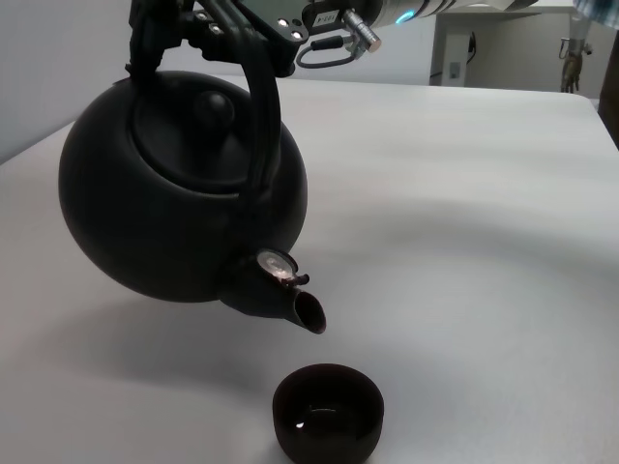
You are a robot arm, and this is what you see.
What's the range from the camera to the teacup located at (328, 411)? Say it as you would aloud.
twelve inches
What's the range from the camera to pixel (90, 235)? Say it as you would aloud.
eleven inches
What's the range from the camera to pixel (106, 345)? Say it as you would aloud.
fourteen inches
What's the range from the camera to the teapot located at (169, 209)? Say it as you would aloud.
eleven inches
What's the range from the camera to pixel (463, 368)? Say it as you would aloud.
thirteen inches
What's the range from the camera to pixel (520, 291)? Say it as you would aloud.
sixteen inches
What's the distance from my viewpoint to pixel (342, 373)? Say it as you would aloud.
eleven inches
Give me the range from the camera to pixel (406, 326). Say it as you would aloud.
fourteen inches
